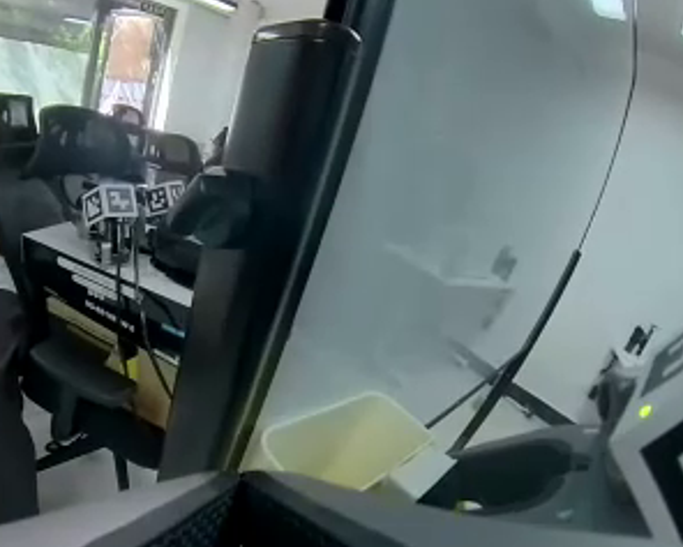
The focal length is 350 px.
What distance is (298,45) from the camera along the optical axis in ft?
0.284

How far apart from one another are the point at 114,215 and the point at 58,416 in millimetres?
506

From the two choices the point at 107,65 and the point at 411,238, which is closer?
the point at 411,238

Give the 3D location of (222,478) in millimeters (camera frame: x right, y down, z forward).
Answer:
(-31, 61, 88)

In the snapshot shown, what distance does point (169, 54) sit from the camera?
3.186 metres

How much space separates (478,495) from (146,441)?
76.9 centimetres

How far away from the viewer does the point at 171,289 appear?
2.063 ft

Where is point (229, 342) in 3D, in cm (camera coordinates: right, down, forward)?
(-3.8, 2.4, 11.4)

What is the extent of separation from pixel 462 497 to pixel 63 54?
13.381ft

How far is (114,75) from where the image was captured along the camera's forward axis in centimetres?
282.5

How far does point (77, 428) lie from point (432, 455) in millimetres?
849

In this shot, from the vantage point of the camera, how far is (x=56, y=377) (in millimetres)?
490

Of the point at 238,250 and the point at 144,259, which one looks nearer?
the point at 238,250

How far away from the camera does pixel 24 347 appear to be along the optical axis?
608 millimetres

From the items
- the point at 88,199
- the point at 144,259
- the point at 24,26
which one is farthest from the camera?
the point at 24,26

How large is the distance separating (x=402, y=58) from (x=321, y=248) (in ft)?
0.263

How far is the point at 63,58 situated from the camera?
233.8 centimetres

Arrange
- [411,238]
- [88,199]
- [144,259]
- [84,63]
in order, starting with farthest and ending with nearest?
[84,63]
[144,259]
[88,199]
[411,238]

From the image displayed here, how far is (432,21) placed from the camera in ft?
0.437

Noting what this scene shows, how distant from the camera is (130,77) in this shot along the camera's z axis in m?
2.968

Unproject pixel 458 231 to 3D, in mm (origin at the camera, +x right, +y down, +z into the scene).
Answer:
(79, -28, 243)

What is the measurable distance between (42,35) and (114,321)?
353.7 centimetres

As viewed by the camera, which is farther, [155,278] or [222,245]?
[155,278]
